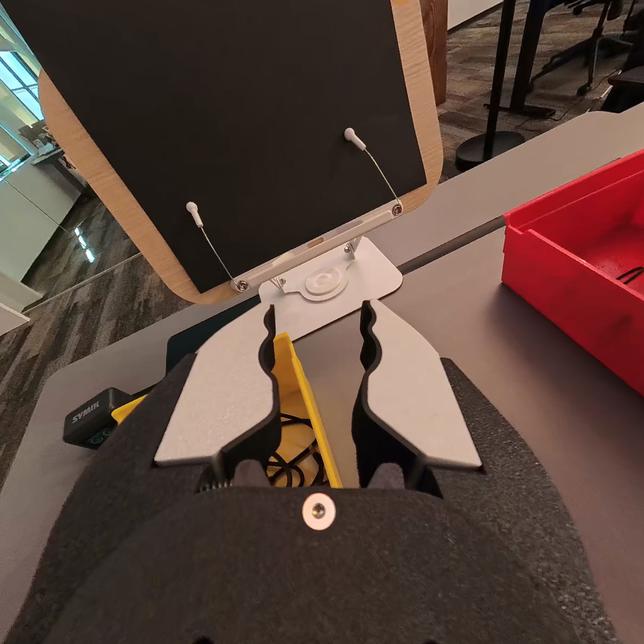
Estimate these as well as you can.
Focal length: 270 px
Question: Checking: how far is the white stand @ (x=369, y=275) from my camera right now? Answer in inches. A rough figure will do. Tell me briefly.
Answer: Seen from the camera, the white stand @ (x=369, y=275) lies at a depth of 17 inches.

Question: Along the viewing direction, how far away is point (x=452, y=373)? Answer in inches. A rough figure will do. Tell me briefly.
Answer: The camera is separated from point (x=452, y=373) by 3 inches.

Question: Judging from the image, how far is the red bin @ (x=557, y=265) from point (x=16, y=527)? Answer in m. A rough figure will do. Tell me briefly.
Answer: Between the red bin @ (x=557, y=265) and point (x=16, y=527), the distance is 0.72 metres.

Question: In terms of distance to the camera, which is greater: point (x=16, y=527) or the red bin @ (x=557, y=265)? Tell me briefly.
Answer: Measured from the camera, the farther of point (x=16, y=527) and the red bin @ (x=557, y=265) is point (x=16, y=527).

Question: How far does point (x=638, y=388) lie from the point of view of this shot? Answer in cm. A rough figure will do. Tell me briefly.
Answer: The range from the camera to point (x=638, y=388) is 25 centimetres.

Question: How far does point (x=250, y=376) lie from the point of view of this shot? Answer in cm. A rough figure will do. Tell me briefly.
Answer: Measured from the camera, point (x=250, y=376) is 8 centimetres away.

